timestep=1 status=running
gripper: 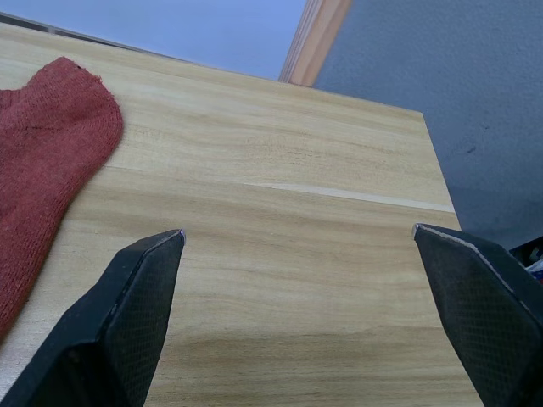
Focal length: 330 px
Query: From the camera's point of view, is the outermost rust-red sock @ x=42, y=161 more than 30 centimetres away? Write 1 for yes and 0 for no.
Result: 0
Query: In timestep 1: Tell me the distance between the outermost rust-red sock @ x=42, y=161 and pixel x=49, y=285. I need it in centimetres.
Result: They're about 7.2 centimetres apart.
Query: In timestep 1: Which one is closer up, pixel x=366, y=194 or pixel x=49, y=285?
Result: It's pixel x=49, y=285.
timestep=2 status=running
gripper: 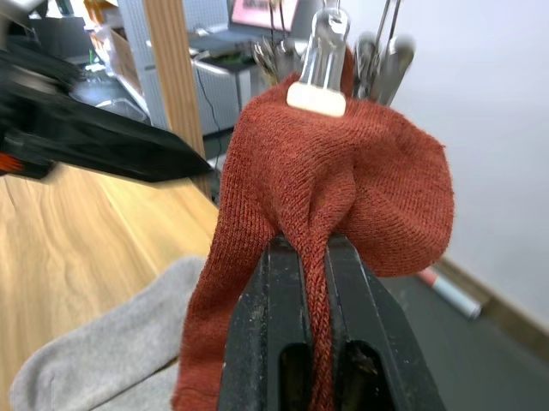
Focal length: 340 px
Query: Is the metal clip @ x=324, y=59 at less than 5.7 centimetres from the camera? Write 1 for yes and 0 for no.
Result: 0
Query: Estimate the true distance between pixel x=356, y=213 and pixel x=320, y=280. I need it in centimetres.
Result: Approximately 3.6 centimetres.
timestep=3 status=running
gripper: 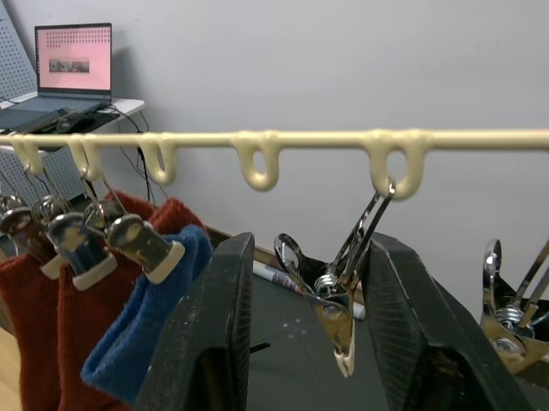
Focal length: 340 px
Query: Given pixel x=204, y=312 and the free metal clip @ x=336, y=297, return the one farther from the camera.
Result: Farther: the free metal clip @ x=336, y=297
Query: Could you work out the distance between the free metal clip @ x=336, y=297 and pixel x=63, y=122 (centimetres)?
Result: About 102.9 centimetres apart.
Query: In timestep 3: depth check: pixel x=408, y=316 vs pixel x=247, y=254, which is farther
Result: My answer is pixel x=247, y=254.
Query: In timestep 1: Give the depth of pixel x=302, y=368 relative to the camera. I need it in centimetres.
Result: Roughly 14.7 centimetres from the viewpoint.
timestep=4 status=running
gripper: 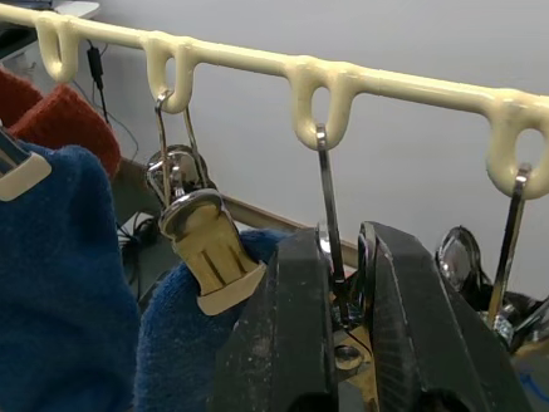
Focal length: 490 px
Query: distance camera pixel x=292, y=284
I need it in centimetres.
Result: Around 7.5 centimetres.
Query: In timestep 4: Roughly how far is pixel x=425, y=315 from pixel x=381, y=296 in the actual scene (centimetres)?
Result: It's about 1.2 centimetres.
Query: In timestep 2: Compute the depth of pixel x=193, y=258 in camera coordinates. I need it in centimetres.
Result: 35.6 centimetres from the camera.
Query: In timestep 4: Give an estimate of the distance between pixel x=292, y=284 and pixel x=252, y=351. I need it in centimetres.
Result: That's roughly 1.3 centimetres.
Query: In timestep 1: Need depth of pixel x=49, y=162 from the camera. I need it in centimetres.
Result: Maybe 17.8 centimetres.
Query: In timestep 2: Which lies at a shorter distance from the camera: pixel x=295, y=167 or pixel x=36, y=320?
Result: Closer: pixel x=295, y=167
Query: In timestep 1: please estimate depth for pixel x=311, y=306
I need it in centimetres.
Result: Its depth is about 16.5 centimetres.
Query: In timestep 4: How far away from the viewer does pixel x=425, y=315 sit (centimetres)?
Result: Maybe 6.9 centimetres.
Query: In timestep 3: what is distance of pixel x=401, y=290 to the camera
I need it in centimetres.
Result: Estimated at 7.0 centimetres.
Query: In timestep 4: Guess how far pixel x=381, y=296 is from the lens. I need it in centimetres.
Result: 8.0 centimetres from the camera.
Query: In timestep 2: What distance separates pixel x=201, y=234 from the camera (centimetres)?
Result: Around 41.8 centimetres.
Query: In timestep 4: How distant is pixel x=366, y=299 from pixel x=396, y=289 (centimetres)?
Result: Looks like 1.8 centimetres.
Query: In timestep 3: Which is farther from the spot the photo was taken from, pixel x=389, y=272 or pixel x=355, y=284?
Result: Pixel x=355, y=284 is deeper.
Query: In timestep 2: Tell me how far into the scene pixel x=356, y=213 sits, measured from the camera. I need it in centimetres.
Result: 10.2 centimetres.
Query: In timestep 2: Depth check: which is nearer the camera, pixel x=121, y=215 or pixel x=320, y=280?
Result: The closer one is pixel x=320, y=280.
